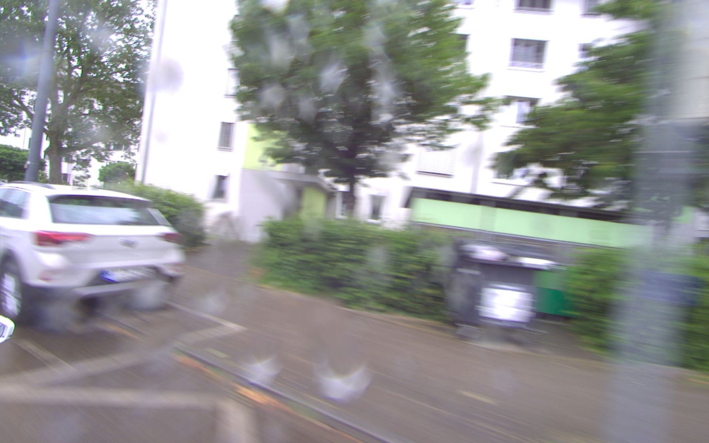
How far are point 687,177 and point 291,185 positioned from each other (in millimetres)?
14429

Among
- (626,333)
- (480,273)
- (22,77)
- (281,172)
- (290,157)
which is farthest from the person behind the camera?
(22,77)

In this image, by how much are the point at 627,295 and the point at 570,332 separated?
1.40m

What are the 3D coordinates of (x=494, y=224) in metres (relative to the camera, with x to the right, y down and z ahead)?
(2.90, -0.14, 7.64)

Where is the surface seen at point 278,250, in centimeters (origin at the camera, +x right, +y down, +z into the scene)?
(-162, 39, 759)

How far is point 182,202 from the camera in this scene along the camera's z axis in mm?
11718

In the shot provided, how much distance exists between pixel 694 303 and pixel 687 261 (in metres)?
0.80

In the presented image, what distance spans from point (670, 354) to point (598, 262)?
5.51 feet

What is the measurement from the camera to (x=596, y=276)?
636 cm

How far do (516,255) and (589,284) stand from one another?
1886mm

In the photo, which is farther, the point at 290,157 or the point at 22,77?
the point at 22,77

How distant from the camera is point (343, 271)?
6.53m

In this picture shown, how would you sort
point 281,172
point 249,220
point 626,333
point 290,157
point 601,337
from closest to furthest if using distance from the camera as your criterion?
1. point 626,333
2. point 601,337
3. point 290,157
4. point 281,172
5. point 249,220

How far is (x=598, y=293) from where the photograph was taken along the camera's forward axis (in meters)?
6.15

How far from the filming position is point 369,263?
6.41m

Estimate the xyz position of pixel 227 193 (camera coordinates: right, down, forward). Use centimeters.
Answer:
(-661, -188, 1876)

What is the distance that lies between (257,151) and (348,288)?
11.5 meters

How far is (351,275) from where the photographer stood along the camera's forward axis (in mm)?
6455

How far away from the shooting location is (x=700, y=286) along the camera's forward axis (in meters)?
5.14

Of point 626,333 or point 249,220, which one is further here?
point 249,220

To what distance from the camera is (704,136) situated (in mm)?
2326

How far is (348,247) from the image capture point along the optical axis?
257 inches

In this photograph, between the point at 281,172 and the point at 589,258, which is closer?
the point at 589,258
